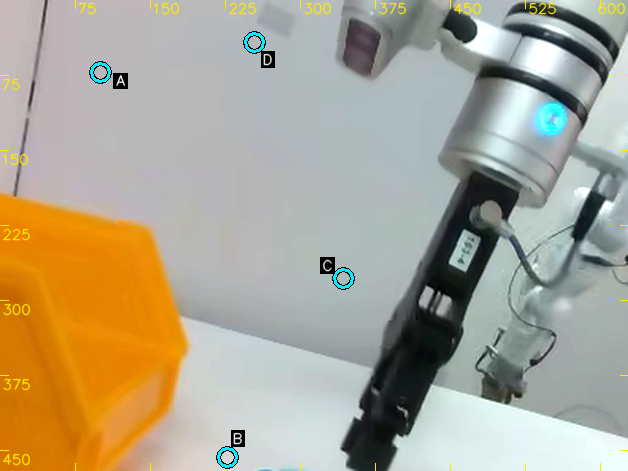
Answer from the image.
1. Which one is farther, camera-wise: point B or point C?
point C
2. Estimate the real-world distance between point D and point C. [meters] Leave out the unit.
0.209
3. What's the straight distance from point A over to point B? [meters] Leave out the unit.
0.388
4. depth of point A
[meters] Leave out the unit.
0.806
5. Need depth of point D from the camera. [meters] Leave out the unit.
0.792
